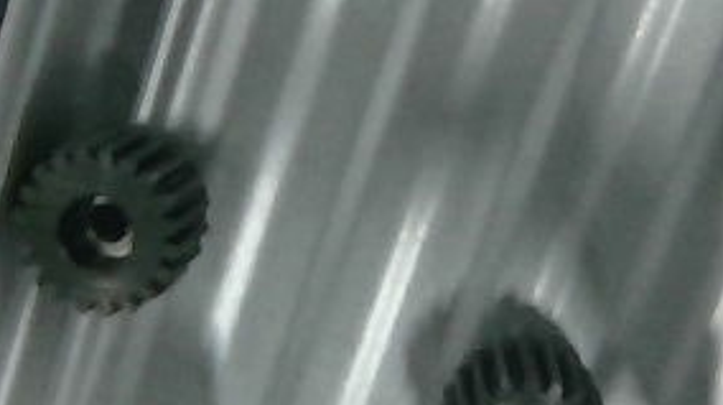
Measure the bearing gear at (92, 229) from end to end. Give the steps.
Actual size ≈ 2.1 cm
Edge pixels: (31, 256), (199, 183)
Size in pixels = √((199 - 31)² + (256 - 183)²) = 183 px
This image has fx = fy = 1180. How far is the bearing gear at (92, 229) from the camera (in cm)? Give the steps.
Depth = focal length × actual size / size in pixels = 1180 × 2.1 / 183 = 13.5 cm
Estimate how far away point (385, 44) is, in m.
0.15
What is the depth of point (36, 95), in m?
0.15
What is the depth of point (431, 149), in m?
0.15
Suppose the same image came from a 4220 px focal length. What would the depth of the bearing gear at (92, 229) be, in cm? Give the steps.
Depth = focal length × actual size / size in pixels = 4220 × 2.1 / 183 = 48.4 cm
